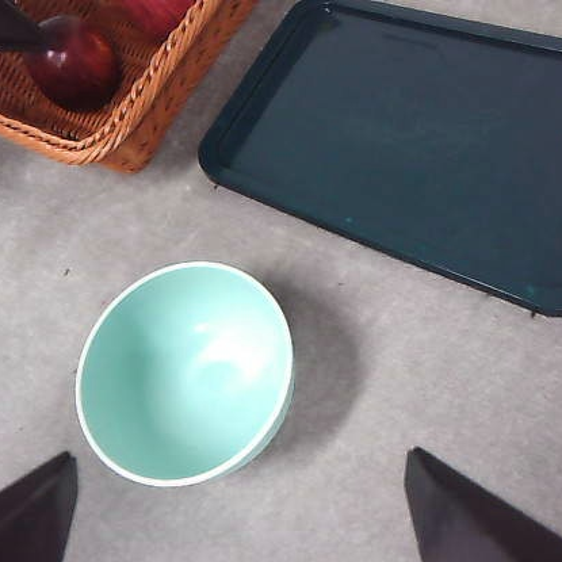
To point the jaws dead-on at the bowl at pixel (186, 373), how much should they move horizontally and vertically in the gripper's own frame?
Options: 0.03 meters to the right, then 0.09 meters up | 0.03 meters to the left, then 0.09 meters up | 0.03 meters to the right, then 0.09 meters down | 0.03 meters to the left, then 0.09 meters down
0.03 meters to the left, then 0.09 meters down

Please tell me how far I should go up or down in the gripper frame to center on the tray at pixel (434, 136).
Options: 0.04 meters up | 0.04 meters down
0.04 meters up

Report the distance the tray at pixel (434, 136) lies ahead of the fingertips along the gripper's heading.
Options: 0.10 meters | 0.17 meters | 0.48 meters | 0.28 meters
0.28 meters

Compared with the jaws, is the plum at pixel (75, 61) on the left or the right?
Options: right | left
left

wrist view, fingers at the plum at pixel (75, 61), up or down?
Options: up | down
up

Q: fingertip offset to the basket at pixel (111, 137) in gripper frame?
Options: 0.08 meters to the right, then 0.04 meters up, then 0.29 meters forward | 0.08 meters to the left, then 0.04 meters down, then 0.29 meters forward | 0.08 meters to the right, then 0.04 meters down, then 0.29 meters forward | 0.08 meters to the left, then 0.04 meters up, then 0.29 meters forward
0.08 meters to the left, then 0.04 meters up, then 0.29 meters forward

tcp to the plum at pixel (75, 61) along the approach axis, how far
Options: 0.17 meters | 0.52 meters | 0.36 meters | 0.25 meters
0.36 meters

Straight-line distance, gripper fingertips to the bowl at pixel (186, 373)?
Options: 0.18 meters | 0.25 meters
0.25 meters

